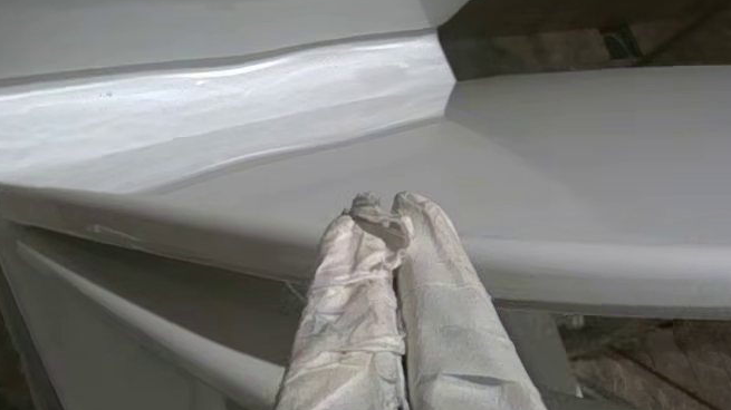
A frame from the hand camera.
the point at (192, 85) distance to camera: 50 cm
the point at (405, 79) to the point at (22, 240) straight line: 33 cm
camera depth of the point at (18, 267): 40 cm
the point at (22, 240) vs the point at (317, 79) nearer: the point at (22, 240)
